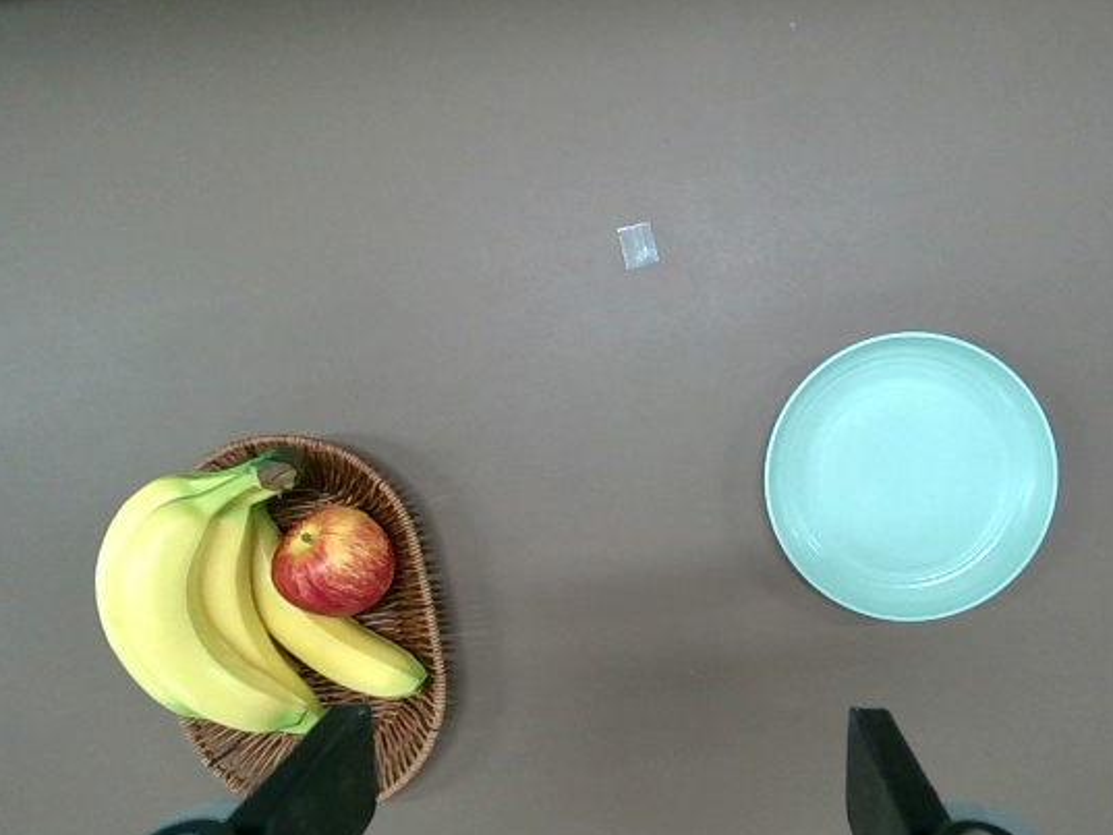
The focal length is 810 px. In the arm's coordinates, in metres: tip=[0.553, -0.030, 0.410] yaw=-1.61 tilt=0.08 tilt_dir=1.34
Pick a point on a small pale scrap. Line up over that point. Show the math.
Small pale scrap: at (637, 243)
Spot straight below the gripper: (694, 465)
Offset right in the image ≈ -0.037 m
Offset up in the image ≈ 0.159 m
Image right, in the arm's axes = (cos(yaw), sin(yaw)) = (cos(-1.61), sin(-1.61)) = (-0.039, -0.999)
Image up, in the arm's axes = (-sin(yaw), cos(yaw)) = (0.999, -0.039)
Move = offset right × image right + offset up × image up = -0.037 × (-0.039, -0.999) + 0.159 × (0.999, -0.039) = (0.160, 0.031) m
Goal = tip + move = (0.553, -0.030) + (0.160, 0.031) = (0.713, 0.001) m
Distance to move = √(0.160² + 0.031²) = 0.163 m
Lined up before moving (within 0.02 m)? 0.163 ≥ 0.02, so no
